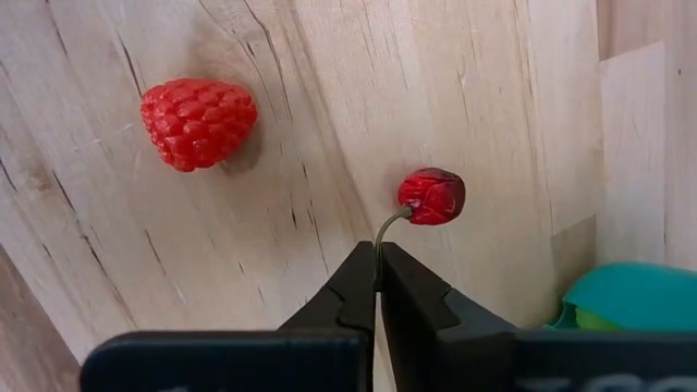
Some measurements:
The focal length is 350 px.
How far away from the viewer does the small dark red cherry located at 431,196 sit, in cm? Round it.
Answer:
12
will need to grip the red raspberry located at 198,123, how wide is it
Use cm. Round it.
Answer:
3
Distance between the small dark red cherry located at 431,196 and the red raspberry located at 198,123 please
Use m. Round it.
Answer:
0.07
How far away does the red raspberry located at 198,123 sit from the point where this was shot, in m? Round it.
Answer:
0.08
